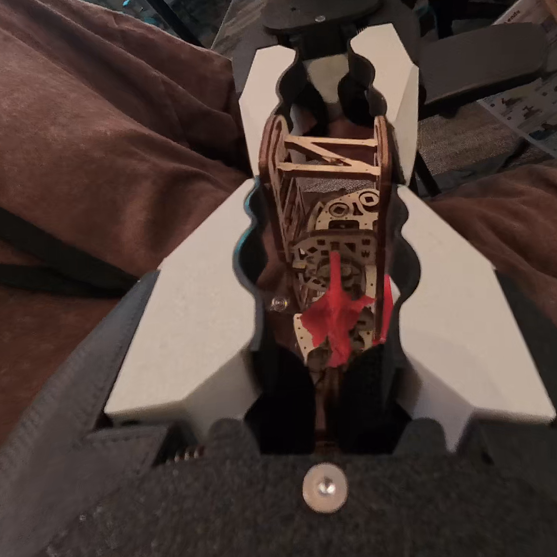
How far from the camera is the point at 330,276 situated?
158 mm

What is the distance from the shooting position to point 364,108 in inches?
8.37

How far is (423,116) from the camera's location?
0.306 m

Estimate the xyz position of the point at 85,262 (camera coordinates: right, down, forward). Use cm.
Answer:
(-10.4, -1.2, 22.9)

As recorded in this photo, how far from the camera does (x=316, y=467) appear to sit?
56mm

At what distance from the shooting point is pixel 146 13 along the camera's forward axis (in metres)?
3.323

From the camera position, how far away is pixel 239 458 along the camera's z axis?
61 mm

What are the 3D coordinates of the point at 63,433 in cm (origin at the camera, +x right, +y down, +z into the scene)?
(-3.2, 2.3, 6.9)

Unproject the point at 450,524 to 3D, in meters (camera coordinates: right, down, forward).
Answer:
(0.022, 0.030, 0.048)

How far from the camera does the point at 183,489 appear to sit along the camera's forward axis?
56 mm

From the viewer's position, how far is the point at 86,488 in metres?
0.062

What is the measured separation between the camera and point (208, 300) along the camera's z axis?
8.9cm
